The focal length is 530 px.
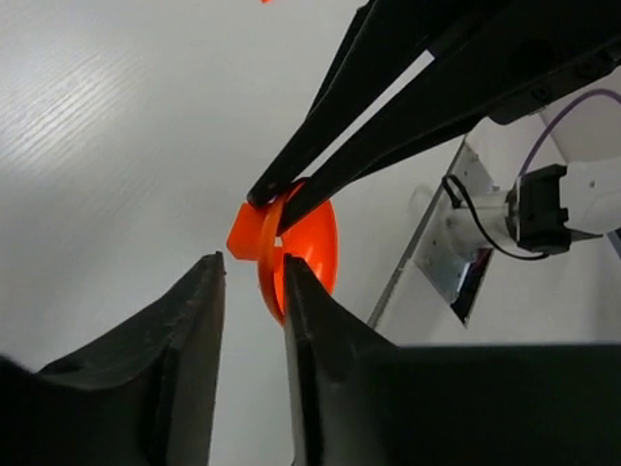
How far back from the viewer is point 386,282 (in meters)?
0.587

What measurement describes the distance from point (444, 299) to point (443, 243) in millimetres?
66

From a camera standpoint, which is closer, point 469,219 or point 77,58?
point 77,58

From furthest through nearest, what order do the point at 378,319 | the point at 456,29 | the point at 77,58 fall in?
the point at 378,319, the point at 77,58, the point at 456,29

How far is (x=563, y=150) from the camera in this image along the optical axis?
894mm

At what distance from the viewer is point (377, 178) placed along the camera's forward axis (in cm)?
59.2

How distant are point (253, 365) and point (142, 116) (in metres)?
0.228

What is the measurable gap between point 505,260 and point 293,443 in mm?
421

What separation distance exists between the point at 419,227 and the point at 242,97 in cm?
27.5

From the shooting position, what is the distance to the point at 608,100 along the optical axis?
799 mm

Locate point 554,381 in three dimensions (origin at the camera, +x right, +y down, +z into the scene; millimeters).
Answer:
(15, 9, 34)

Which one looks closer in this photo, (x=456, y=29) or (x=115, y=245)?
(x=456, y=29)

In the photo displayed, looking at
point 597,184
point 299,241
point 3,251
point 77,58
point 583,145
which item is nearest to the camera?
point 299,241

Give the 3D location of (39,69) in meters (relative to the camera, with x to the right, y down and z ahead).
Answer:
(-0.193, -0.116, 0.357)

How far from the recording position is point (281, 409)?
47.5 cm

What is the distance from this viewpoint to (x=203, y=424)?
125 mm

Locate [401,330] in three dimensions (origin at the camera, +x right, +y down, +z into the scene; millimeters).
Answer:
(98, 105, 591)

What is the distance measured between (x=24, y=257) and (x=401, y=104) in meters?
0.306

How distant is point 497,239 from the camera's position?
0.625 meters

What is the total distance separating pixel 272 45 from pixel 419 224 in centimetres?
27.4

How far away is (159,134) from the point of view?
0.417 m

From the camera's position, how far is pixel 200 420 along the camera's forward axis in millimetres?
119

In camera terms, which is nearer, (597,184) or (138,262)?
(138,262)
